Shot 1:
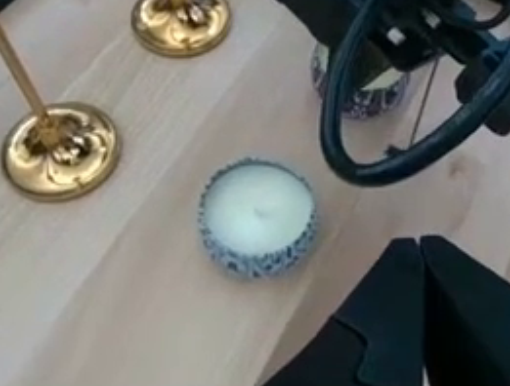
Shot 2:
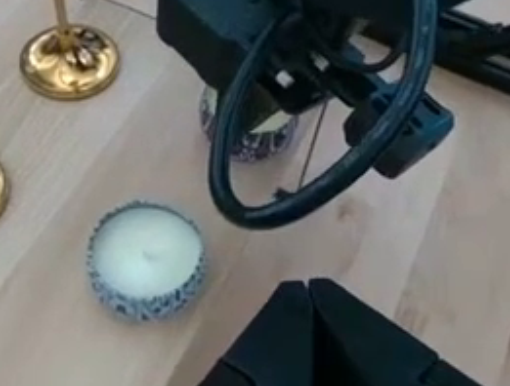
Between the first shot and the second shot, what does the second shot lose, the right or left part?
left
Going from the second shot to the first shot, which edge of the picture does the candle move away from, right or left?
left
